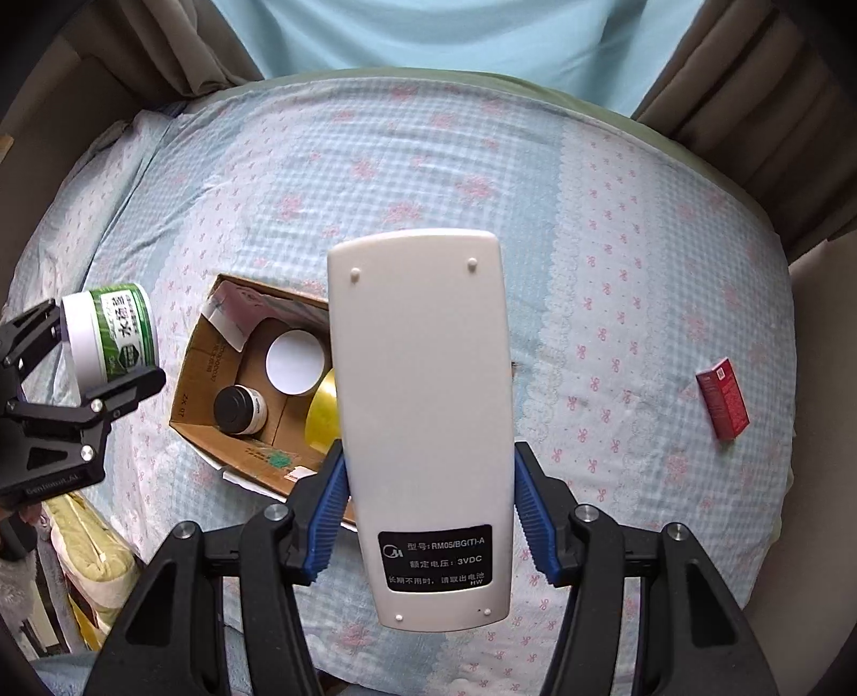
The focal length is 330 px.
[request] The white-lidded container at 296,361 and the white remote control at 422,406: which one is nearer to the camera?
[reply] the white remote control
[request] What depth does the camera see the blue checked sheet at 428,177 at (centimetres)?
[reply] 41.0 centimetres
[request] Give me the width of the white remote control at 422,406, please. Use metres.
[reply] 0.053 metres
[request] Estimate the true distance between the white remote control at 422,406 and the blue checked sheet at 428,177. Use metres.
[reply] 0.419 metres
